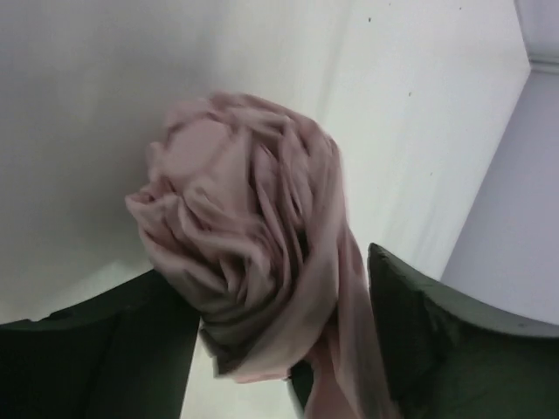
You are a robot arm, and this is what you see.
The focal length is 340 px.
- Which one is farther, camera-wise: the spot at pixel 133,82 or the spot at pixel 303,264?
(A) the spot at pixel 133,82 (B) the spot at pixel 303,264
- (A)
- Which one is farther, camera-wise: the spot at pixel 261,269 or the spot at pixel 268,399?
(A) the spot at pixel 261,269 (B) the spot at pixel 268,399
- (B)
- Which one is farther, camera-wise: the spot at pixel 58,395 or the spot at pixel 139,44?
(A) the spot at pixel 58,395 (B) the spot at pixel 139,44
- (B)
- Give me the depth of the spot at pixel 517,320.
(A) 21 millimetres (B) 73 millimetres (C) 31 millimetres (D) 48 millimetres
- (B)
